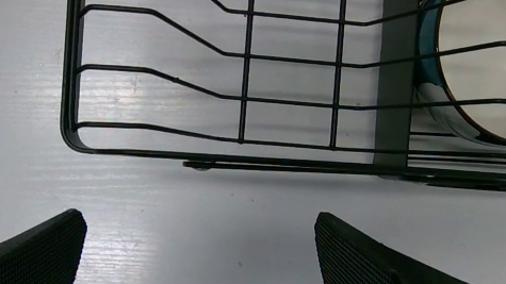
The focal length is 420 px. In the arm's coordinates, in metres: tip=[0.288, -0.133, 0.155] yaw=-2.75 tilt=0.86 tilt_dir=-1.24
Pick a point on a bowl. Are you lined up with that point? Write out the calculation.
Bowl: at (485, 73)
Going straight down, the gripper lands at: (194, 188)
Offset right in the image ≈ 0.152 m
Offset up in the image ≈ 0.068 m
Image right, in the arm's axes = (cos(yaw), sin(yaw)) = (cos(-2.75), sin(-2.75)) = (-0.924, -0.382)
Image up, in the arm's axes = (-sin(yaw), cos(yaw)) = (0.382, -0.924)
Move = offset right · image right + offset up · image up = 0.152 · (-0.924, -0.382) + 0.068 · (0.382, -0.924) = (-0.114, -0.121) m
Goal = tip + move = (0.288, -0.133) + (-0.114, -0.121) = (0.174, -0.254) m
Length of the move = √((-0.114)² + (-0.121)²) = 0.166 m
Lined up (within 0.02 m)? 0.166 ≥ 0.02, so no
